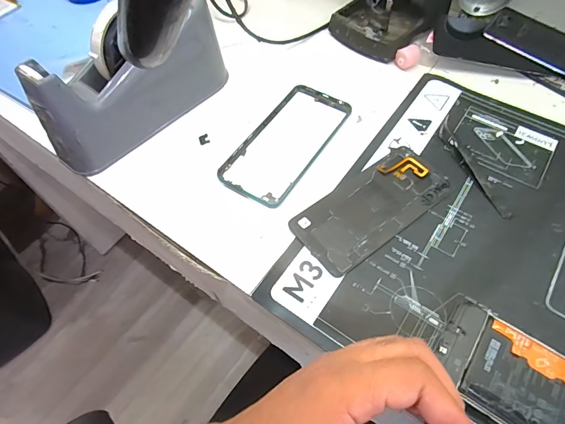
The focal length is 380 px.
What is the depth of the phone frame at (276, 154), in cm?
39.6
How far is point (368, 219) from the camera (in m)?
0.345
